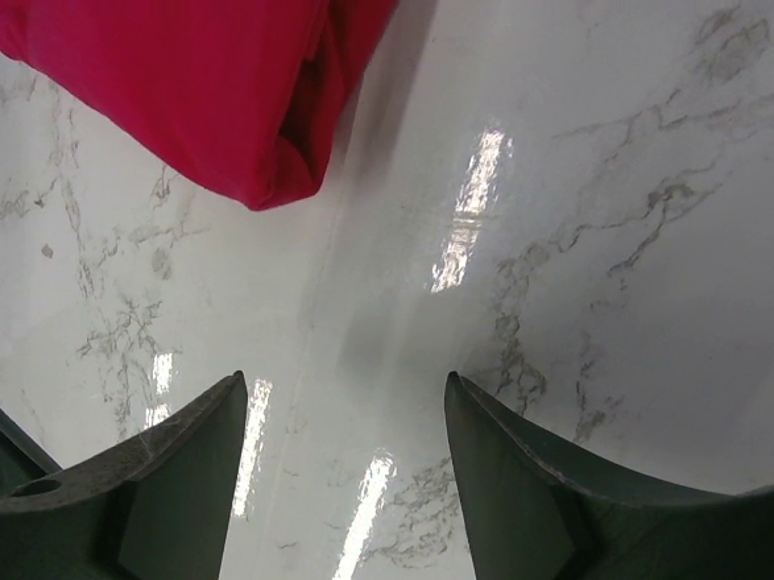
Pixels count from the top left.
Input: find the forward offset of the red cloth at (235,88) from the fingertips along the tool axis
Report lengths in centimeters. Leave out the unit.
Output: 4.0
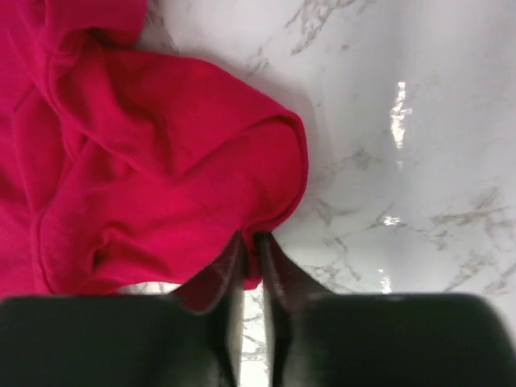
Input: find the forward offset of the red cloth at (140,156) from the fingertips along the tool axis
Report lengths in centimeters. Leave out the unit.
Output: 1.8
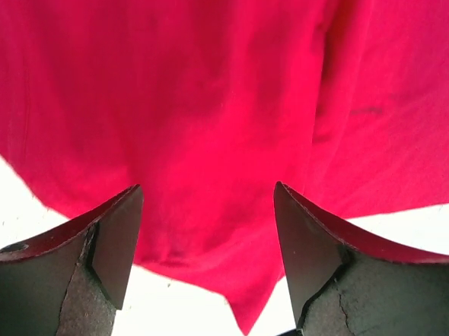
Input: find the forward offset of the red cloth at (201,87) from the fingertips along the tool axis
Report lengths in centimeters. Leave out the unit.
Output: 6.0
